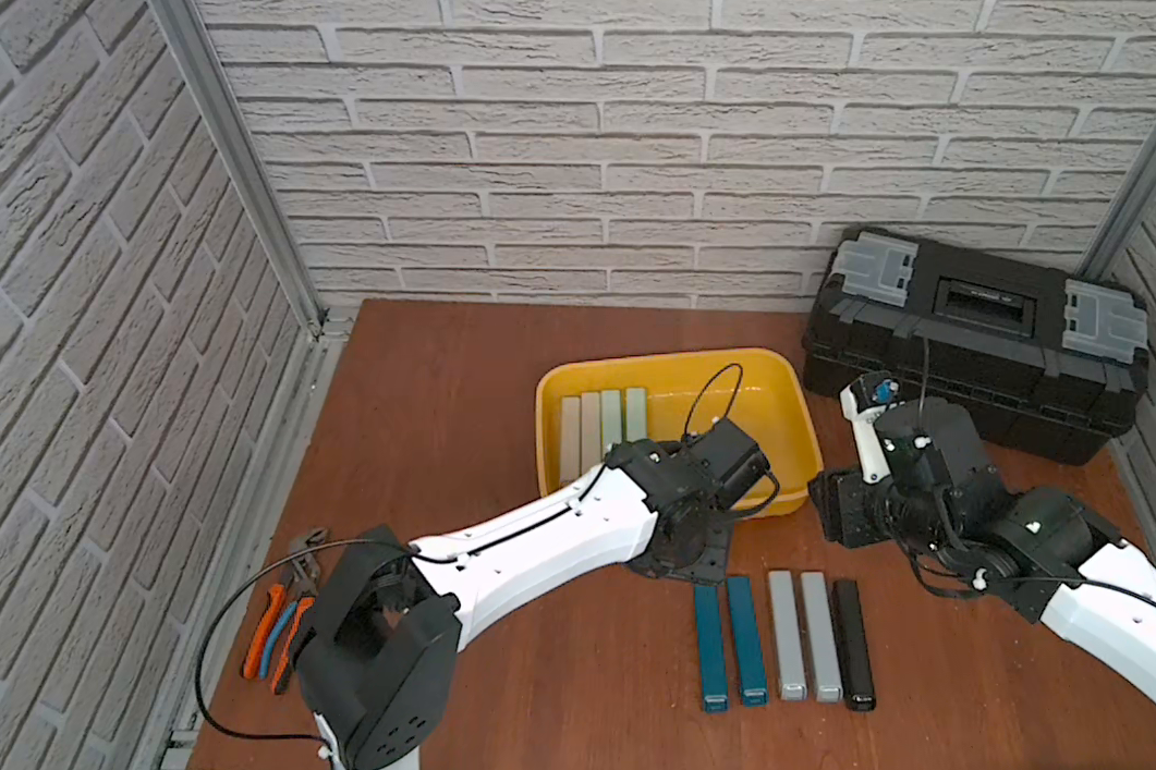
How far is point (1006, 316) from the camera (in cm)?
99.3
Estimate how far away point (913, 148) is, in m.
1.050
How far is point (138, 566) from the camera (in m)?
0.856
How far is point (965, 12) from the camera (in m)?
0.907
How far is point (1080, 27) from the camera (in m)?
0.917
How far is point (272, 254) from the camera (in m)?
1.132
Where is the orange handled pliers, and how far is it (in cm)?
(277, 595), 92.1 cm
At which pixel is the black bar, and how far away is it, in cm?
(859, 687), 85.8 cm
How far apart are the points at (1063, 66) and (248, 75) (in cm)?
99.3
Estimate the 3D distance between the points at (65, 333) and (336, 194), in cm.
44.6
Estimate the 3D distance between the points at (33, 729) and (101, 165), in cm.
53.5
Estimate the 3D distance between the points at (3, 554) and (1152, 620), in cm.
87.3
